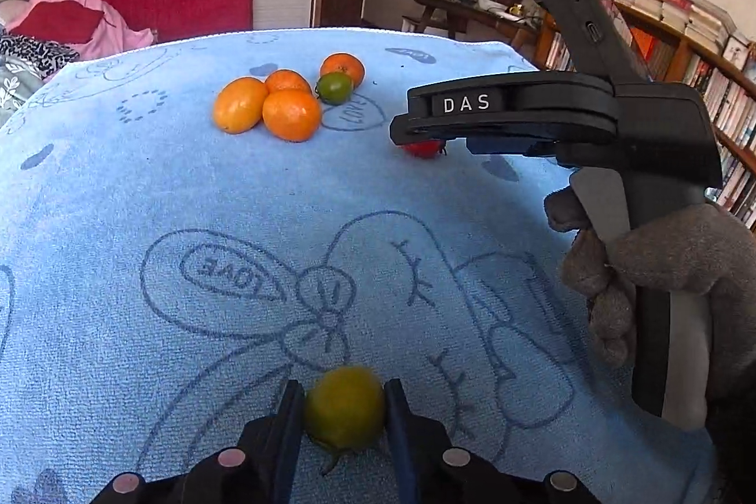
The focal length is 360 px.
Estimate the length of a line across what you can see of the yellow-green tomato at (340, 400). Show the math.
Real span ~ 2.8 cm
Edge pixels: (328, 371), (361, 451)
Apparent span = sqrt((361 - 328)**2 + (451 - 371)**2) = 87 px
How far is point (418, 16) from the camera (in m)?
2.75
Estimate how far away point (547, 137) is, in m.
0.11
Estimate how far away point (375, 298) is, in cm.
16.1
